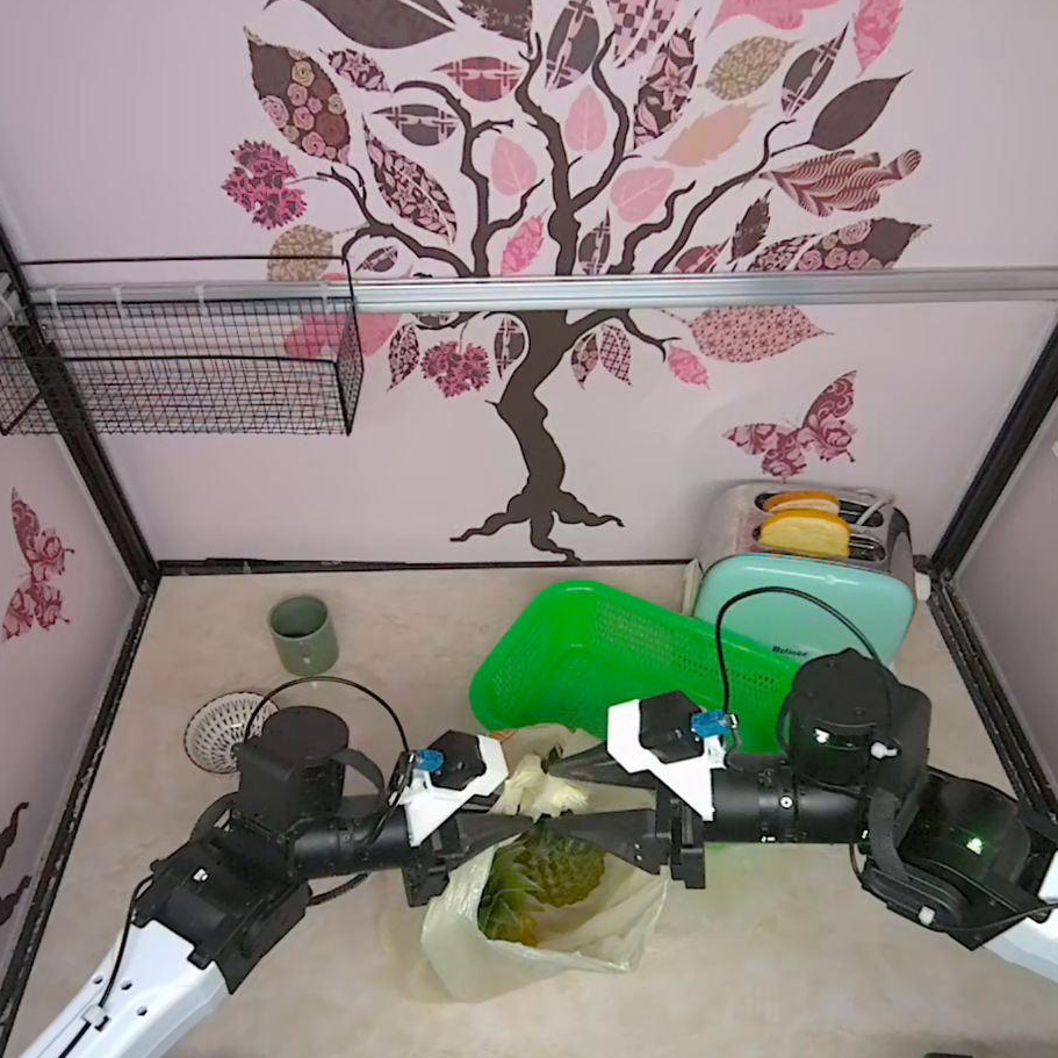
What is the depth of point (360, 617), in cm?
118.2
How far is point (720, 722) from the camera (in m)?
0.455
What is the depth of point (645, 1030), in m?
0.830
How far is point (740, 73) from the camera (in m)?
0.797
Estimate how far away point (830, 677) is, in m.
0.474
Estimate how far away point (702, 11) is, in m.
0.760
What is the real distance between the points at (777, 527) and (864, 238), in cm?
32.3
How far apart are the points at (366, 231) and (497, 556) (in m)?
0.482
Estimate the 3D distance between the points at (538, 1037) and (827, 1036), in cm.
28.3
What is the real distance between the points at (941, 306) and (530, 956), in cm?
86.1
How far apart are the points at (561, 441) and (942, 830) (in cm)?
78.0
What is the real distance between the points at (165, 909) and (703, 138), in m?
0.847
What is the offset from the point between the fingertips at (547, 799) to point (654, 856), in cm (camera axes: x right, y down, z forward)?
6.4, 2.7, -4.6
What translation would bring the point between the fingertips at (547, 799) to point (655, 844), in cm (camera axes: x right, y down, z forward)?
6.2, 1.6, -6.2
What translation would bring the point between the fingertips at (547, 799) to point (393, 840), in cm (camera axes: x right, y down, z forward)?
-10.8, 3.4, 3.0
